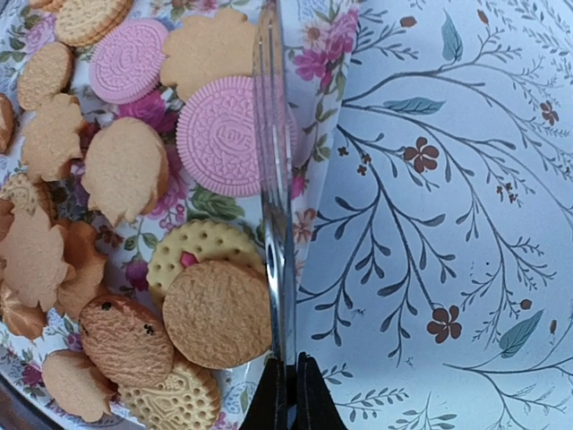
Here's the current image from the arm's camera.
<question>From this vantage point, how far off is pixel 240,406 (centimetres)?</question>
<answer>Somewhere near 11.4 centimetres.</answer>
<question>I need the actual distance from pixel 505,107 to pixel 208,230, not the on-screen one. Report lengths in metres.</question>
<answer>approx 0.150 metres</answer>
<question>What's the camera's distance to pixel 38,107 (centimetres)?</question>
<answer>About 10.7 centimetres from the camera.</answer>
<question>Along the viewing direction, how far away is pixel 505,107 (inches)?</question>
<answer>Roughly 4.7 inches from the viewpoint.</answer>
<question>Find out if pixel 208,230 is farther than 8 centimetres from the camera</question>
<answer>Yes</answer>
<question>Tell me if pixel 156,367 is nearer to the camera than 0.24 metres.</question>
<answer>Yes</answer>
